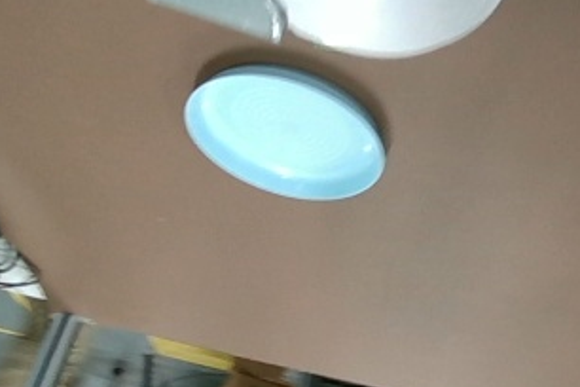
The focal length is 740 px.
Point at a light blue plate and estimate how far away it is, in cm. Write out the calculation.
Pixel: (279, 128)
Endpoints: (188, 99), (384, 164)
Apparent size = √((384 - 188)² + (164 - 99)²) = 206 px
Actual size ≈ 18.8 cm
Distance from the camera = focal length × actual size / apparent size = 740 × 18.8 / 206 = 67.5 cm
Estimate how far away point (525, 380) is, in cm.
114.4
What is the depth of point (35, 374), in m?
1.351
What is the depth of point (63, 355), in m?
1.361
